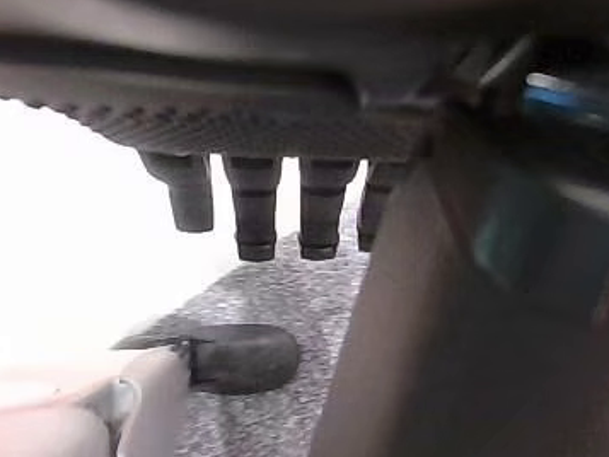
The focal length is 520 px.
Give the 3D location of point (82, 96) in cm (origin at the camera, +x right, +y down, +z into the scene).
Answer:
(-3.0, -1.8, 7.0)

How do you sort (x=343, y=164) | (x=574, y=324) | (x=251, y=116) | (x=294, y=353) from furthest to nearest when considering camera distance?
(x=294, y=353) → (x=343, y=164) → (x=251, y=116) → (x=574, y=324)

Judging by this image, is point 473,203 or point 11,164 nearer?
point 473,203

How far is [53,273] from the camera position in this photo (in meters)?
0.530

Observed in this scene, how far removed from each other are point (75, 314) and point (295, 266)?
23.7 cm

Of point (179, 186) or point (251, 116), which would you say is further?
point (179, 186)

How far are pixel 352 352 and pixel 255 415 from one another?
1.553 ft

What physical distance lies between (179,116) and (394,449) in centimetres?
5.4

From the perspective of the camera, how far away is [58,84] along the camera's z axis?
66 millimetres

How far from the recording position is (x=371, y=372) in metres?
0.067

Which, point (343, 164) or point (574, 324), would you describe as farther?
point (343, 164)

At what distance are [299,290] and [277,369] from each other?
0.091 metres

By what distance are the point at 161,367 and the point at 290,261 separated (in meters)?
0.281

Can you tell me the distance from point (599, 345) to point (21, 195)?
602mm

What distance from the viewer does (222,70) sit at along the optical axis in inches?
2.45

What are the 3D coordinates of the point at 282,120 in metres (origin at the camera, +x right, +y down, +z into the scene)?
(-0.003, -0.015, 0.073)

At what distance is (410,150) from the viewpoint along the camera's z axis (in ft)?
0.244

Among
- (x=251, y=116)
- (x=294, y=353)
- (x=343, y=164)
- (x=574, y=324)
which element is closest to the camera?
(x=574, y=324)

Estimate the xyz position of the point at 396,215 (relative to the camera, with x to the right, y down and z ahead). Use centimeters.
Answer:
(1.2, -0.2, 6.9)

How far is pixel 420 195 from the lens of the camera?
6.3cm

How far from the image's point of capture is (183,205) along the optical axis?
0.178m

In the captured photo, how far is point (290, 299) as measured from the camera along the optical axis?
0.543m

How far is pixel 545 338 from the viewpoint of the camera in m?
0.053
